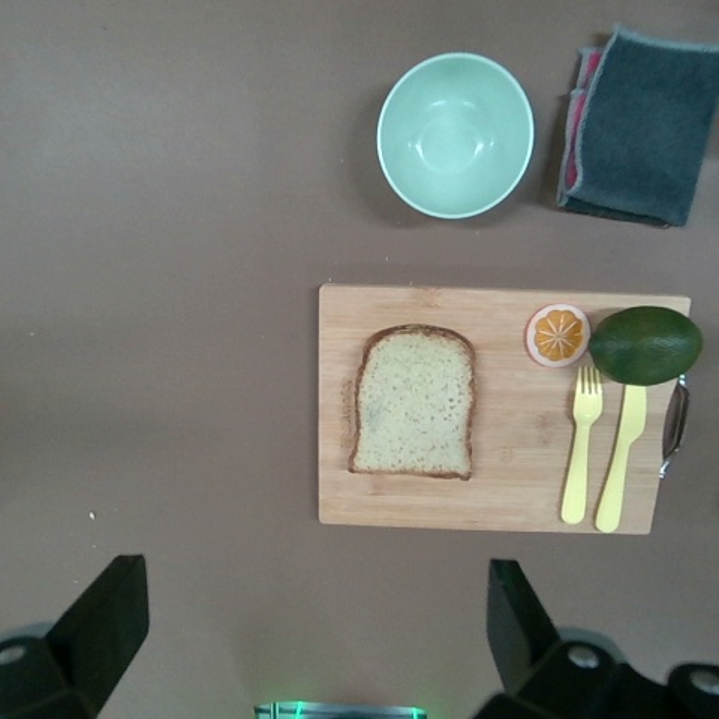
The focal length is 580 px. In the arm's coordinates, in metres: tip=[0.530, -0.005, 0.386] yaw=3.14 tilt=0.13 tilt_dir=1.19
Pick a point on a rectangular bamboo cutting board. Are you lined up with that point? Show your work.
Rectangular bamboo cutting board: pixel (499, 493)
Going straight down, the gripper lands at: (365, 330)
Offset right in the picture: about 0.129 m
Offset up in the picture: about -0.165 m
Picture right, in the arm's axes = (cos(yaw), sin(yaw)) = (cos(3.14), sin(3.14)) = (-1.000, 0.002)
Picture up, in the arm's axes = (-sin(yaw), cos(yaw)) = (-0.002, -1.000)
Move = offset right * picture right + offset up * picture up = 0.129 * (-1.000, 0.002) + (-0.165) * (-0.002, -1.000) = (-0.129, 0.165) m
Target = tip + move = (0.530, -0.005) + (-0.129, 0.165) = (0.401, 0.160) m
Distance to move = sqrt((-0.129)^2 + 0.165^2) = 0.209 m
Lined up (within 0.02 m)? 0.209 >= 0.02, so no
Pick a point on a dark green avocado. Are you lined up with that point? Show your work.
Dark green avocado: pixel (644, 345)
Going straight down, the gripper lands at: (365, 330)
Offset right in the picture: about 0.226 m
Offset up in the picture: about -0.003 m
Picture right, in the arm's axes = (cos(yaw), sin(yaw)) = (cos(3.14), sin(3.14)) = (-1.000, 0.002)
Picture up, in the arm's axes = (-sin(yaw), cos(yaw)) = (-0.002, -1.000)
Move = offset right * picture right + offset up * picture up = 0.226 * (-1.000, 0.002) + (-0.003) * (-0.002, -1.000) = (-0.226, 0.003) m
Target = tip + move = (0.530, -0.005) + (-0.226, 0.003) = (0.304, -0.002) m
Distance to move = sqrt((-0.226)^2 + 0.003^2) = 0.226 m
Lined up (within 0.02 m)? 0.226 >= 0.02, so no
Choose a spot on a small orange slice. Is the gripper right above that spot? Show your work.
Small orange slice: pixel (557, 333)
Going straight down, the gripper lands at: (365, 330)
Offset right in the picture: about 0.173 m
Offset up in the picture: about -0.003 m
Picture right, in the arm's axes = (cos(yaw), sin(yaw)) = (cos(3.14), sin(3.14)) = (-1.000, 0.002)
Picture up, in the arm's axes = (-sin(yaw), cos(yaw)) = (-0.002, -1.000)
Move = offset right * picture right + offset up * picture up = 0.173 * (-1.000, 0.002) + (-0.003) * (-0.002, -1.000) = (-0.173, 0.003) m
Target = tip + move = (0.530, -0.005) + (-0.173, 0.003) = (0.357, -0.002) m
Distance to move = sqrt((-0.173)^2 + 0.003^2) = 0.173 m
Lined up (within 0.02 m)? 0.173 >= 0.02, so no
